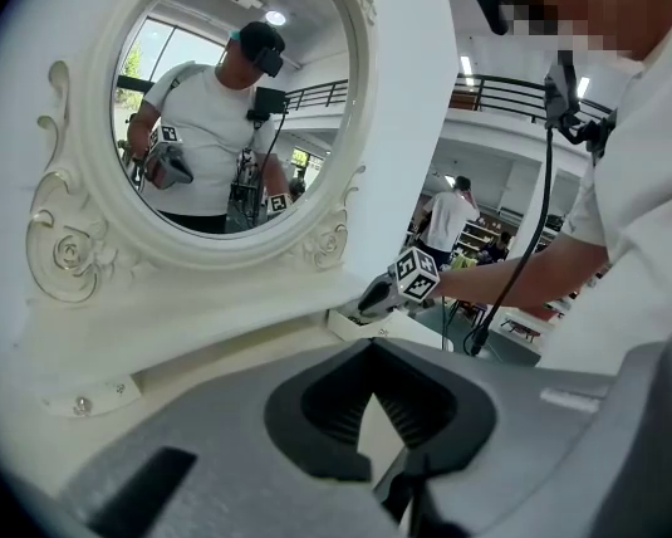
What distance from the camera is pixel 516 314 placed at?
237.7cm

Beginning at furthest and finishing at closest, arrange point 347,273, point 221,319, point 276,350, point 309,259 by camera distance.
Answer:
1. point 347,273
2. point 309,259
3. point 276,350
4. point 221,319

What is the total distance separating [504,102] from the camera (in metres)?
1.58

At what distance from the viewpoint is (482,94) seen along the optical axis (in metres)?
1.74

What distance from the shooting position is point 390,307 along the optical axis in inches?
16.41

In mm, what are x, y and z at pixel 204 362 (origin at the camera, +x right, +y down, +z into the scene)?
(-241, 171, 302)

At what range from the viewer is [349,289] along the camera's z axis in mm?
539

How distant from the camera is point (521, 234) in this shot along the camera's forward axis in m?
1.76

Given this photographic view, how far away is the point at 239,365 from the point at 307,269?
0.899ft

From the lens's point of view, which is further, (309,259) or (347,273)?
(347,273)

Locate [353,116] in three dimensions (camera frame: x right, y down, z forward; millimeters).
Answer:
(32, -371, 377)

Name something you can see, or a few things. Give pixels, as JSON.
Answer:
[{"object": "oval mirror", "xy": [229, 94]}]

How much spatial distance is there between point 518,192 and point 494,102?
1.72 meters

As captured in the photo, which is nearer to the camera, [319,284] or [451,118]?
[319,284]

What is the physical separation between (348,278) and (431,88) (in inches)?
34.94

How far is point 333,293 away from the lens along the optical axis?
49.5cm

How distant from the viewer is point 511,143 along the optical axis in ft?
5.09

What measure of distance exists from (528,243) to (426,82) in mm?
2516
